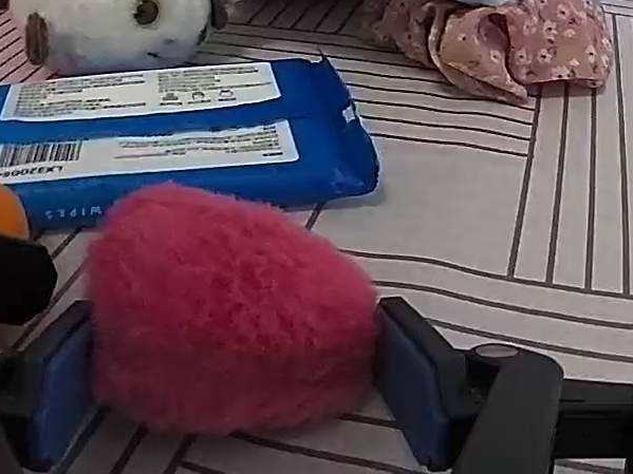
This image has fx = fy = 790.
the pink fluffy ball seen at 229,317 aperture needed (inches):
2.0
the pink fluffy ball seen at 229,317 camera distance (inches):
5.2
